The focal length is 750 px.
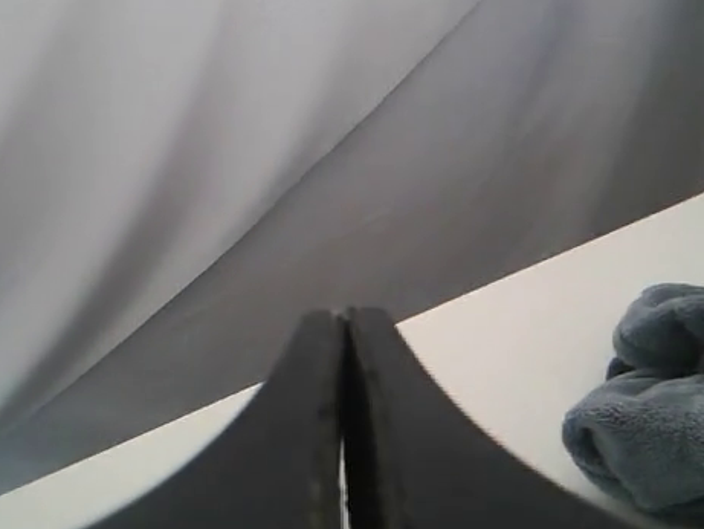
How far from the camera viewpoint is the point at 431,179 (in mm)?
1183

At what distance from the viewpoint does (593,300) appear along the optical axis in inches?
26.63

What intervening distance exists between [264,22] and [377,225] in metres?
0.37

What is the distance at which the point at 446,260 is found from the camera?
125.8cm

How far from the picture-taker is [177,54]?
1.00m

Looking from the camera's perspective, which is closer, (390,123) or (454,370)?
(454,370)

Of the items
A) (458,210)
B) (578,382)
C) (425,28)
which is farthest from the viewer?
(458,210)

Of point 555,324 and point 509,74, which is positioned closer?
point 555,324

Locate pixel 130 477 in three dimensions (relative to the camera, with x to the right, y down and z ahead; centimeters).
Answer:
(-20.0, 19.1, 70.1)

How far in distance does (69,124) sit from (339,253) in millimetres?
453

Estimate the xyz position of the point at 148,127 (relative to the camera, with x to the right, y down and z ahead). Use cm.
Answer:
(-28.6, -19.2, 104.2)

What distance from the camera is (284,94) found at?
3.492 ft

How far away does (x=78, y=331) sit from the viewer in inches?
46.55

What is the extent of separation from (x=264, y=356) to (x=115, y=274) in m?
0.29

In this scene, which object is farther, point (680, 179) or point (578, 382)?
point (680, 179)

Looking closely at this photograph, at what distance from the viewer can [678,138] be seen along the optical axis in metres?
1.23

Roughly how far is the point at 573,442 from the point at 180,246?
784 millimetres

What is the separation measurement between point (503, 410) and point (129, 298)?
2.412 feet

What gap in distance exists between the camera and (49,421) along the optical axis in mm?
1251

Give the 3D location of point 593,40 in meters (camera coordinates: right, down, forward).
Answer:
(0.364, -0.338, 1.121)

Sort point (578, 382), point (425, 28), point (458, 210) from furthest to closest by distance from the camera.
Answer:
1. point (458, 210)
2. point (425, 28)
3. point (578, 382)

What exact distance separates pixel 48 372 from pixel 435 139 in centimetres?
71.1

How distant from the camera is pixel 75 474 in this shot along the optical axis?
0.73 m
